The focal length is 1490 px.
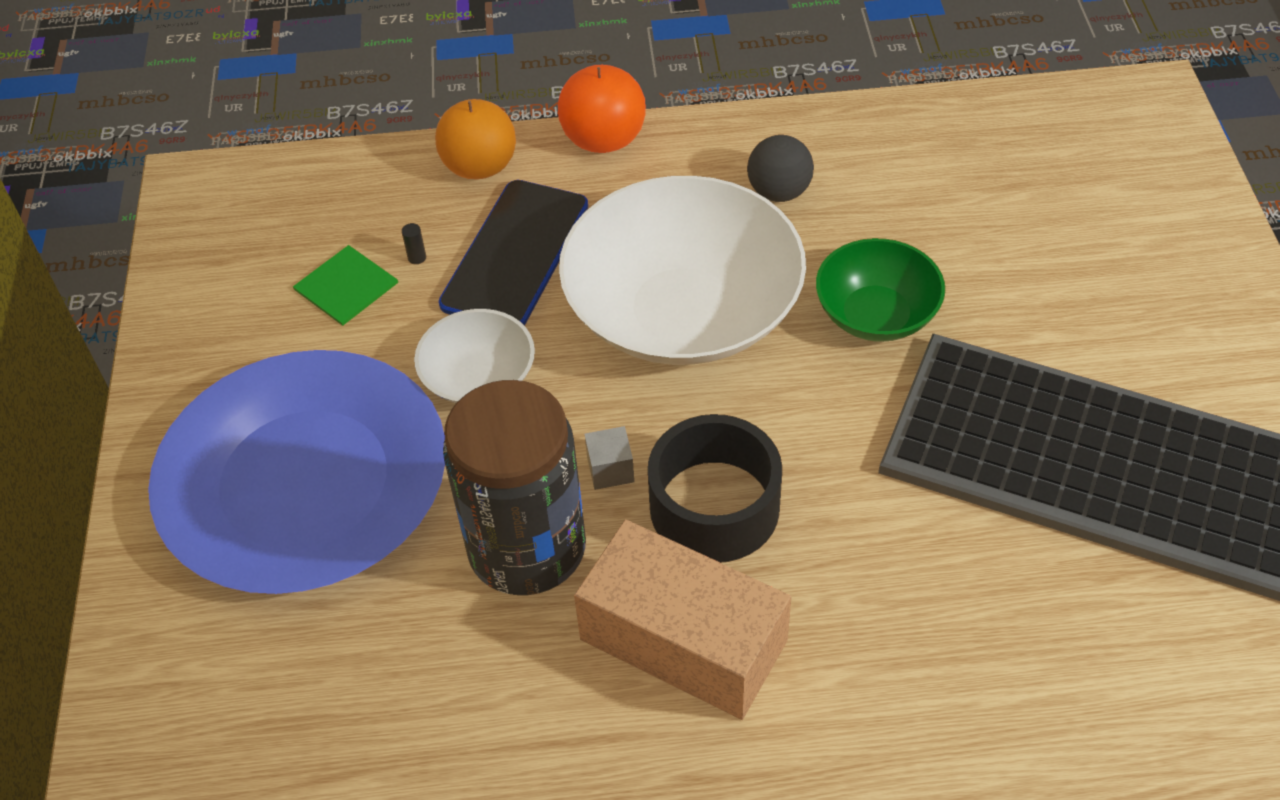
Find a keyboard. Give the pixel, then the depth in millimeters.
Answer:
(1094, 462), 1033 millimeters

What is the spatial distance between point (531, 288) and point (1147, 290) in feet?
1.56

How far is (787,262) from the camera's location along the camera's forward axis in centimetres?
113.2

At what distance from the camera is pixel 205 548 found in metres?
1.02

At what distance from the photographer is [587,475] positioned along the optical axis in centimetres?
106.2

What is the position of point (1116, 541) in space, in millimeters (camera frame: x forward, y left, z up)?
(1001, -320, -95)

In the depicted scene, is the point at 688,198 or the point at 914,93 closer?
the point at 688,198

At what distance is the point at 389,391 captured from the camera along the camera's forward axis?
109.6 centimetres

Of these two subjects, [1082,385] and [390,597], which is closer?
[390,597]

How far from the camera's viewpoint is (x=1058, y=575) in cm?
99.9

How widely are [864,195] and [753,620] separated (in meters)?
0.45

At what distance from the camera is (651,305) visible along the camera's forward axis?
3.781ft

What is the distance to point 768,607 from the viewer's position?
3.031 ft

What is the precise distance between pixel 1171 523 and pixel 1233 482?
0.192 feet

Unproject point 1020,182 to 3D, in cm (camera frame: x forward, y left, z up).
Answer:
(122.5, -31.3, 17.9)

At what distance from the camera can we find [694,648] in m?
0.91

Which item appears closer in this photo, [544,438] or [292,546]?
[544,438]

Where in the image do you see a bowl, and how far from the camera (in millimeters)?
(682, 269), 1174 millimeters

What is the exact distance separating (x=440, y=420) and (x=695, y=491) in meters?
0.19
